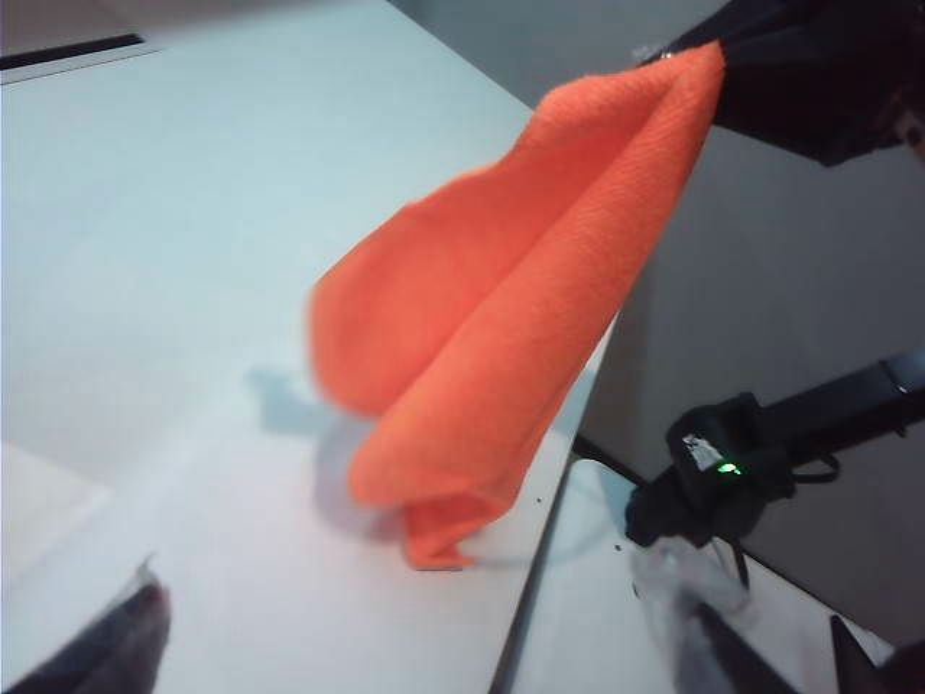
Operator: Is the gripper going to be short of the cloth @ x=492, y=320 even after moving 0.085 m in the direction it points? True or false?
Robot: true
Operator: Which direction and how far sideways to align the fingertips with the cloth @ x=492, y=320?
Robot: About 15 mm right, I think.
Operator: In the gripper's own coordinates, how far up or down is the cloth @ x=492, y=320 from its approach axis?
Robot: You'd move 40 mm down.
